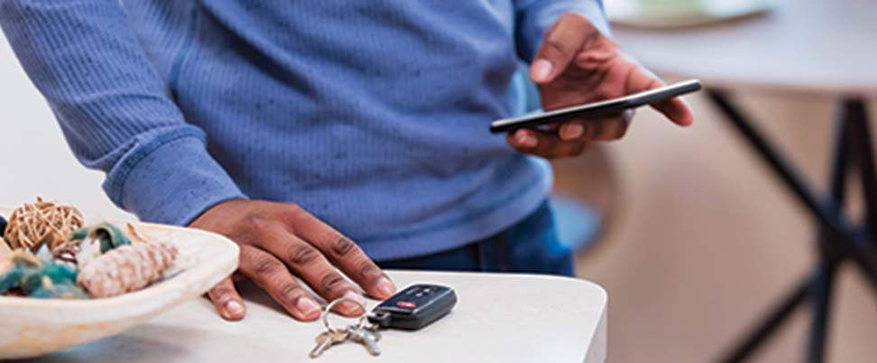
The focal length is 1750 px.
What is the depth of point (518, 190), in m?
1.471
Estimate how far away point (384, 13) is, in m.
1.347
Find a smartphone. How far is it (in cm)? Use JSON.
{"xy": [596, 107], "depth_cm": 128.4}
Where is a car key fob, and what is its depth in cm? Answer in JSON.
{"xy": [414, 307], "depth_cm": 106.0}
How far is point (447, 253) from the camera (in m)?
1.414
